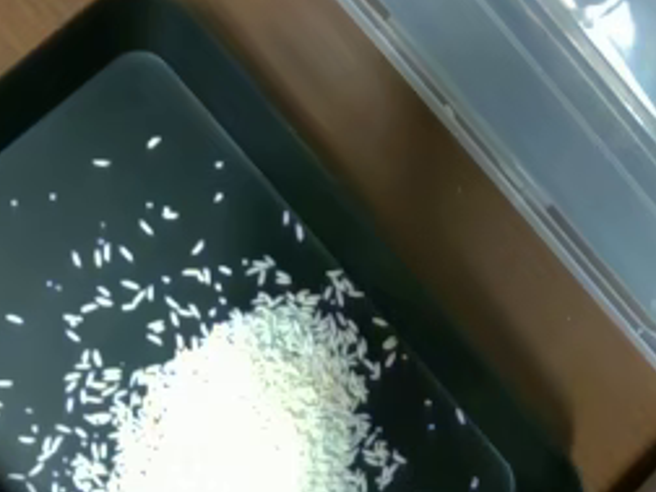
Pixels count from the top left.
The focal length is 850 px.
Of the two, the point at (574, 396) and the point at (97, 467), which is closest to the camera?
The point at (97, 467)
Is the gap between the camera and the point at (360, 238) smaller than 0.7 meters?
Yes
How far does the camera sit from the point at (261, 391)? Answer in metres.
0.339 meters
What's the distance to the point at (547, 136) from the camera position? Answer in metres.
0.339 meters
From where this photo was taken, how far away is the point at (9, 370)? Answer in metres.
0.316 meters
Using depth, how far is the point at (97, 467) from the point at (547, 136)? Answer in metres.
0.217 meters
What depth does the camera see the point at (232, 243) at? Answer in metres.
0.343 meters
